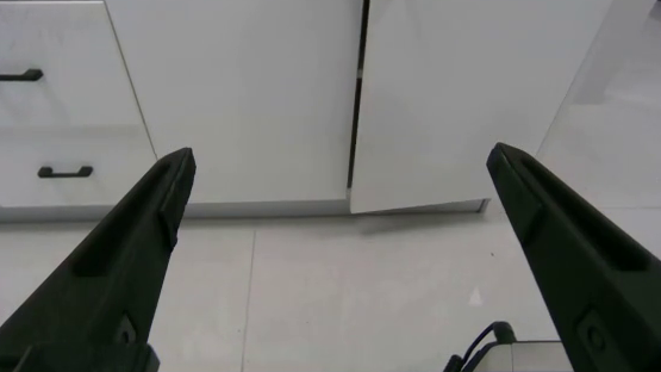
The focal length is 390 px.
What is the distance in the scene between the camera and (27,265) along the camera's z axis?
0.838 metres

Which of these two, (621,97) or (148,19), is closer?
(148,19)

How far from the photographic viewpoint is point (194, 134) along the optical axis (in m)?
0.730

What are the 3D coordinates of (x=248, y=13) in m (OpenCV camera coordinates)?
(-0.127, -0.266, 0.596)

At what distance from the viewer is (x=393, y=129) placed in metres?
0.745

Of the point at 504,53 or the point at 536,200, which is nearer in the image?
the point at 536,200

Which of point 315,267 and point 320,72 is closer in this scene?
point 320,72

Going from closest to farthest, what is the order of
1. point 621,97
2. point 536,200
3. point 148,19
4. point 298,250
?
1. point 536,200
2. point 148,19
3. point 298,250
4. point 621,97

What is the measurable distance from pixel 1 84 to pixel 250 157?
0.437 metres

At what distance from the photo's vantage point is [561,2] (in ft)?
2.009

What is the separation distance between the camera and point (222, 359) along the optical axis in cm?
71.2

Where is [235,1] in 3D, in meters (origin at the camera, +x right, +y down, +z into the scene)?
(-0.144, -0.278, 0.583)

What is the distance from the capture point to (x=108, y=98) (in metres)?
0.667

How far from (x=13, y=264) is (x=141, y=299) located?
1.008 meters

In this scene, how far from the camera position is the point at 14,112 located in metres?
0.677

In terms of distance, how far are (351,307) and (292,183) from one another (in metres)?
0.284

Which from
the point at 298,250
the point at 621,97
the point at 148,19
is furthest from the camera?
the point at 621,97

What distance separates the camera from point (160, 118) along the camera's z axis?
0.700m

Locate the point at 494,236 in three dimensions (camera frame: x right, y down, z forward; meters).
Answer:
(0.393, 0.122, 0.948)

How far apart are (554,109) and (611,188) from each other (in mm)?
543

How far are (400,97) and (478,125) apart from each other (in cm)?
17.3

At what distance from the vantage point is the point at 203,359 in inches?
27.97

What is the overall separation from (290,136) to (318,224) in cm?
27.9
